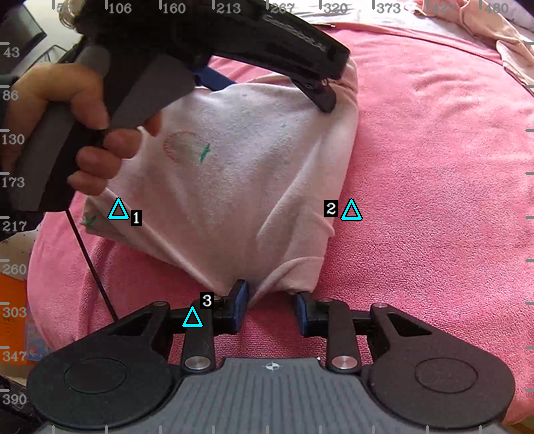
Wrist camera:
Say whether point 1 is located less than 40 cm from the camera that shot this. yes
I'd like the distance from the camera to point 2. 17.3 cm
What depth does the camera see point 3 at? 8.2 cm
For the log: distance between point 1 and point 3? 13.2 cm
